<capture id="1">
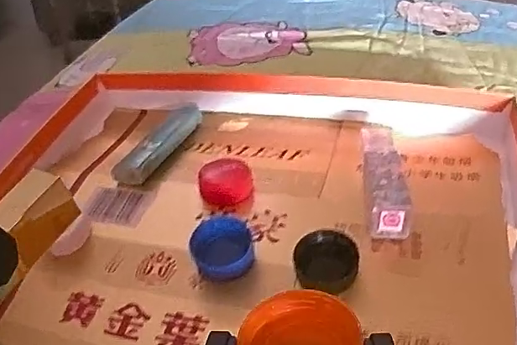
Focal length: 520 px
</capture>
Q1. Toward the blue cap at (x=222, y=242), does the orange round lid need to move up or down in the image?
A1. up

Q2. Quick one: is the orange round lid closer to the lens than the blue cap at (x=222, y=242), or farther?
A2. closer

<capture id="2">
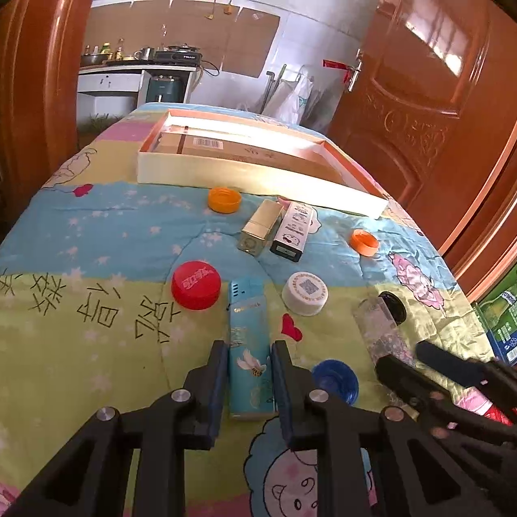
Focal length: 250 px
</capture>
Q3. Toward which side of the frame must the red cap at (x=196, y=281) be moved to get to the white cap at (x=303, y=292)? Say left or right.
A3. right

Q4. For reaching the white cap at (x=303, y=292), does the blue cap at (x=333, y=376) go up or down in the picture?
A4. up

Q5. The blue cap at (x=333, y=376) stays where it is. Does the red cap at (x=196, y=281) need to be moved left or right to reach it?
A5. right

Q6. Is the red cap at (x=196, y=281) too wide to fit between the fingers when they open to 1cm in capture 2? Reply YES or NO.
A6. YES

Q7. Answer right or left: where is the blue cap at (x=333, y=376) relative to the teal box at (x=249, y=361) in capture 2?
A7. right

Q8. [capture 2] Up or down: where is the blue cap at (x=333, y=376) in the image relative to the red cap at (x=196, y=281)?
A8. down

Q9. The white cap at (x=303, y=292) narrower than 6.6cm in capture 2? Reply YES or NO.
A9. YES

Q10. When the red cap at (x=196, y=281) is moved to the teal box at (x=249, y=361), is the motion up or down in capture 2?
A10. down

